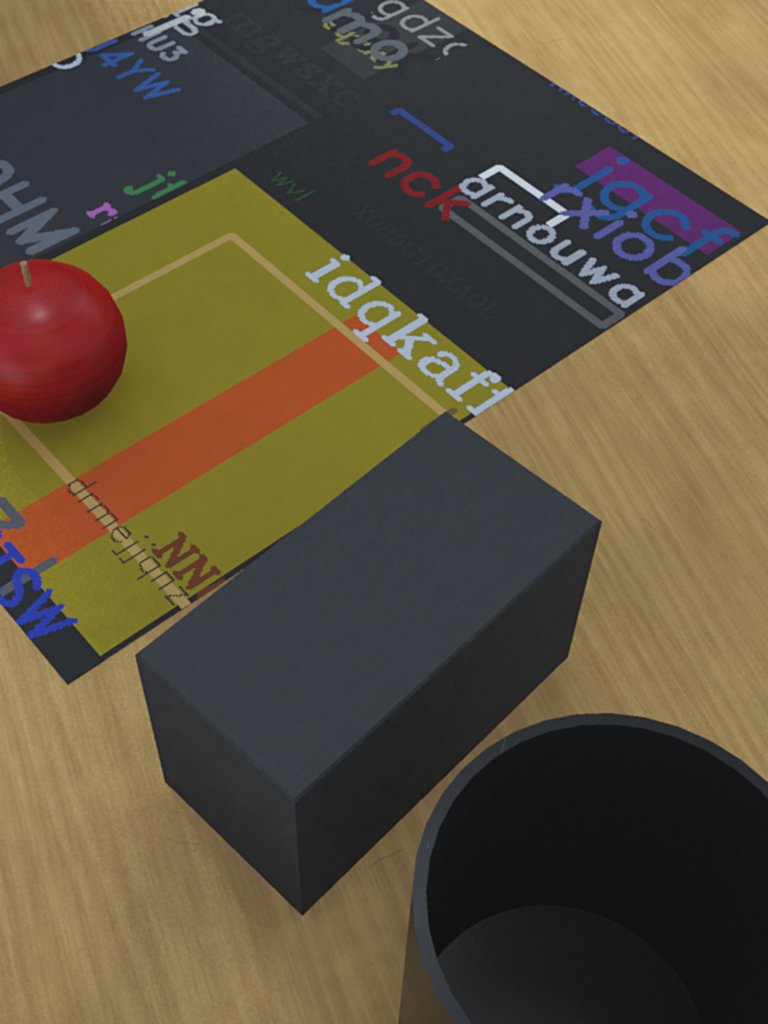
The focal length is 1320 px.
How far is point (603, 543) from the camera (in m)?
0.484
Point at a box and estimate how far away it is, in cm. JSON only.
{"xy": [367, 654], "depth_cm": 36.1}
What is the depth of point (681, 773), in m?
0.316
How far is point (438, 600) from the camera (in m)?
0.373
